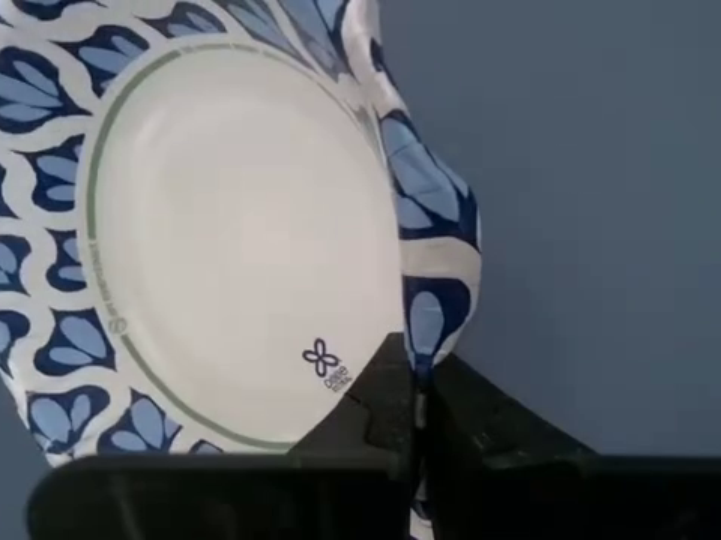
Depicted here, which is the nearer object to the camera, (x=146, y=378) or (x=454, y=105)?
(x=146, y=378)

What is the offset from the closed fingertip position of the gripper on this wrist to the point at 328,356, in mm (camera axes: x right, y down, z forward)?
(-22, 9, 46)

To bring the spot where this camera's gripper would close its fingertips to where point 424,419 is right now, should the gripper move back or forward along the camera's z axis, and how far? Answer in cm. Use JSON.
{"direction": "back", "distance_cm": 2.5}

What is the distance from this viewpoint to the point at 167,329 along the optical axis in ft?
0.564

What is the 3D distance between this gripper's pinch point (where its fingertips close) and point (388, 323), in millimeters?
37

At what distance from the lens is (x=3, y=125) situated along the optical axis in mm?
155

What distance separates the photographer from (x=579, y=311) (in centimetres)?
20.4

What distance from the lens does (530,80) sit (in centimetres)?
21.0

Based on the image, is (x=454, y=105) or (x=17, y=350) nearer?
(x=17, y=350)

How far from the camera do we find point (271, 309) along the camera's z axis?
0.161 meters

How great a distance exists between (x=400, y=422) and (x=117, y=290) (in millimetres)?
142

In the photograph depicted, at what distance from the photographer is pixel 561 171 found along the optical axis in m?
0.206

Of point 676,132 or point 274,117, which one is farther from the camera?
point 676,132

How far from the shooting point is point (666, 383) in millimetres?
194

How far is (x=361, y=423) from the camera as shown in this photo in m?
0.064

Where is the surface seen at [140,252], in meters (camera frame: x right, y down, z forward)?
(-0.079, -0.006, 0.173)

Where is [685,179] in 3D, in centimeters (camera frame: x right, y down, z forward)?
(13.2, -3.7, 19.2)

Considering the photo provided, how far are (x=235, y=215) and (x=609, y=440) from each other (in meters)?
0.177

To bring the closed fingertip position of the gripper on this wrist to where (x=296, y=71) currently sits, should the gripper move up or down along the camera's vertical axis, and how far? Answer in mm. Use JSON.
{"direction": "up", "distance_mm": 77}

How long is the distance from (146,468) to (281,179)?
127 mm

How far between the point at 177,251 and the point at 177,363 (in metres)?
0.040

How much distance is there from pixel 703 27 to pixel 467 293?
188mm

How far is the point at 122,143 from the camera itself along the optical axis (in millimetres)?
168

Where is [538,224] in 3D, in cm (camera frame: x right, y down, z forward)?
(7.8, -2.0, 20.9)

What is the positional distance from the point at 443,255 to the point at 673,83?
0.173 meters
